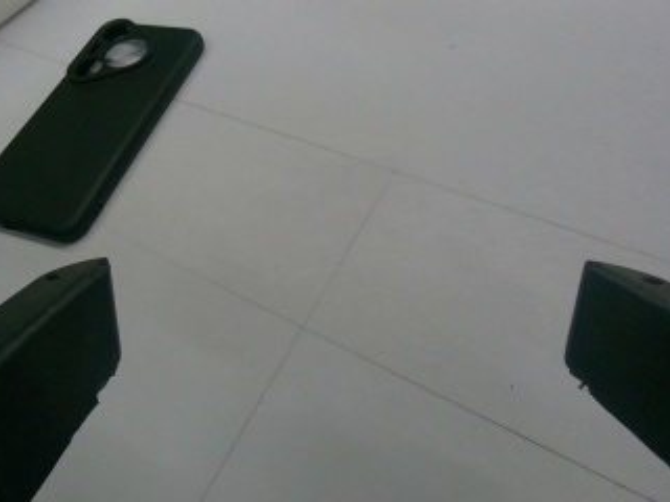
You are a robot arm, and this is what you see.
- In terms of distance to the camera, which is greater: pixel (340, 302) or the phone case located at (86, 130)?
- the phone case located at (86, 130)
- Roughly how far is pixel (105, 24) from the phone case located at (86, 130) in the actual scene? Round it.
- 10 centimeters
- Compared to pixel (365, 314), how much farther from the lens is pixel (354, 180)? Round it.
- 4 centimeters
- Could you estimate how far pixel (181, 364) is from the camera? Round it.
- 19 centimeters
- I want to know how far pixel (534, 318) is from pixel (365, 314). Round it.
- 7 centimeters
